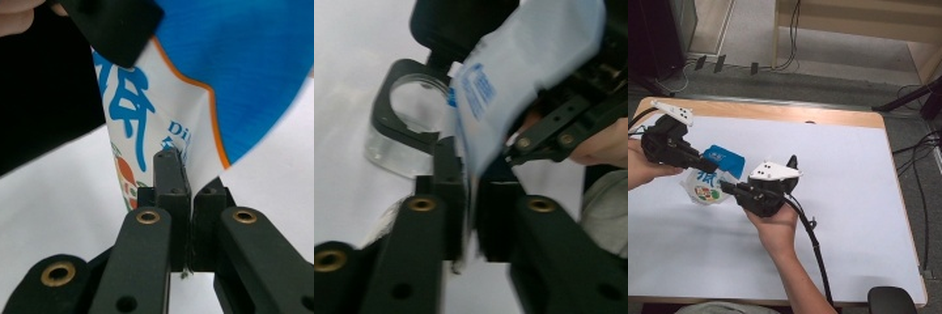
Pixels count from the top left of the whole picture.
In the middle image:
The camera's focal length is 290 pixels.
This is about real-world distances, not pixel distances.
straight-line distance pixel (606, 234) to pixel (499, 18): 26.9cm.
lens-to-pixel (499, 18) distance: 22.0cm.
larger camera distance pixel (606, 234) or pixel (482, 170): Pixel (606, 234).
